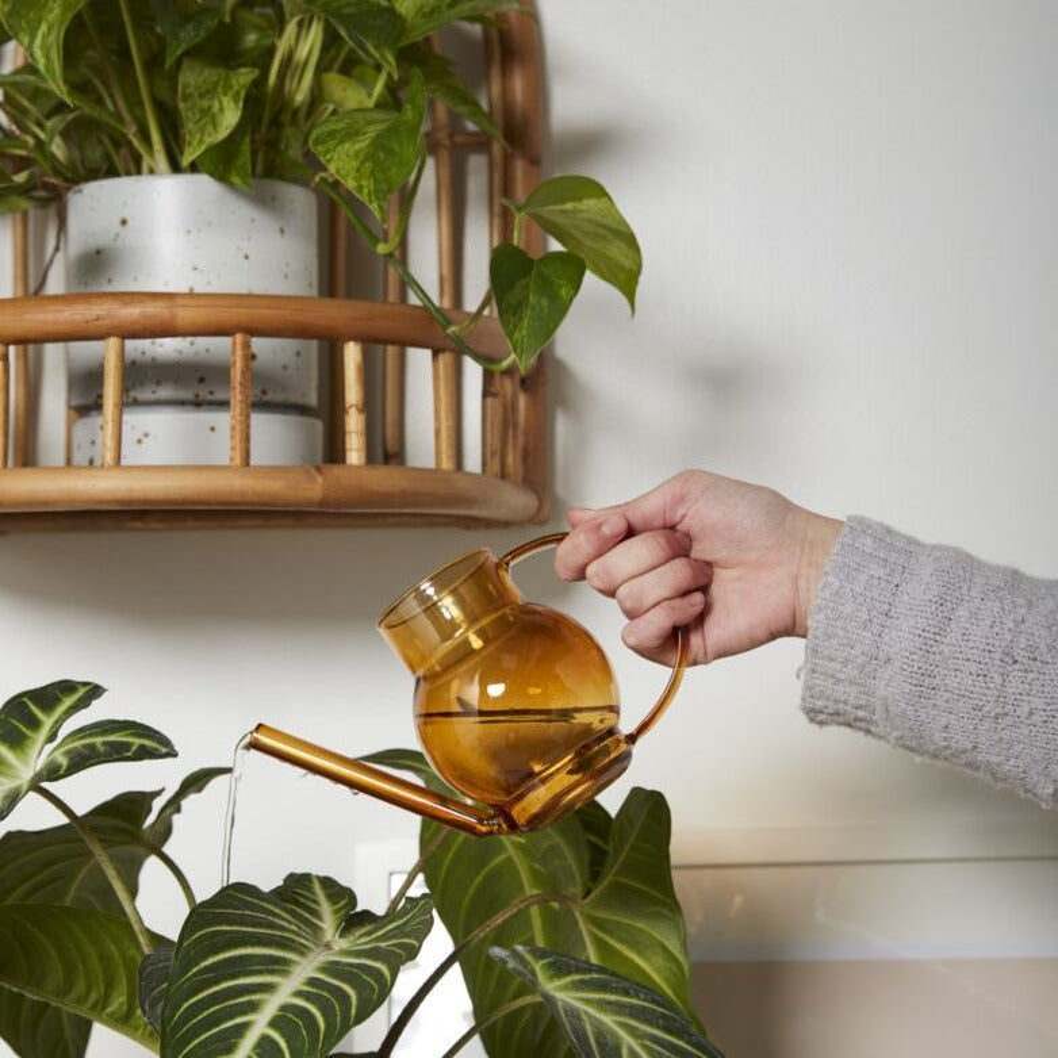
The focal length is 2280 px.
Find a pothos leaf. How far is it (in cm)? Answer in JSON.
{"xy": [374, 146], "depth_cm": 101.6}
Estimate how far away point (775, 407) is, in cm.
131.6
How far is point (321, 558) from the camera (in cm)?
131.4
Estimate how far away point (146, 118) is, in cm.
113.9
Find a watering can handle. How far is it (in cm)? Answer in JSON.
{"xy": [681, 633], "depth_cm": 104.1}
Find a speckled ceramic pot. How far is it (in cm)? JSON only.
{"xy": [194, 260], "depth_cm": 111.5}
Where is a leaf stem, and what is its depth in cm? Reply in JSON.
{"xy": [103, 866], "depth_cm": 103.1}
